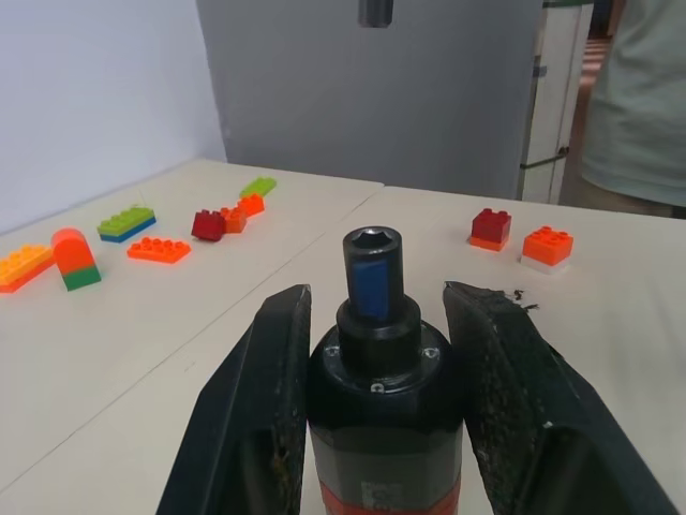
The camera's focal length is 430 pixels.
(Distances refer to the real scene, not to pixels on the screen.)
**Find the distance between the spot at pixel 476,380 and the spot at pixel 653,343. Reply in plain English.**
The actual distance between the spot at pixel 476,380 and the spot at pixel 653,343 is close to 28.4 cm.

**Say the depth of the spot at pixel 197,325. Reply in plain English.**
The camera depth at the spot at pixel 197,325 is 32.6 cm.

**Estimate the distance that separates the spot at pixel 667,302 and the spot at pixel 543,296. Reply in plain English.**
The real-world distance between the spot at pixel 667,302 and the spot at pixel 543,296 is approximately 9.1 cm.

**How do the spot at pixel 667,302 and the spot at pixel 505,300 compare, which is closer to the camera? Reply in plain English.**
Comparing the spot at pixel 667,302 with the spot at pixel 505,300, the nearer to the camera is the spot at pixel 505,300.

**Distance of the spot at pixel 543,296 from the lens? Reply in plain English.**
Measured from the camera, the spot at pixel 543,296 is 33.9 cm away.

**Kindly provide the distance between the spot at pixel 204,252 and the spot at pixel 505,300. Reply in plain English.**
Going straight from the spot at pixel 204,252 to the spot at pixel 505,300 covers 39.9 cm.

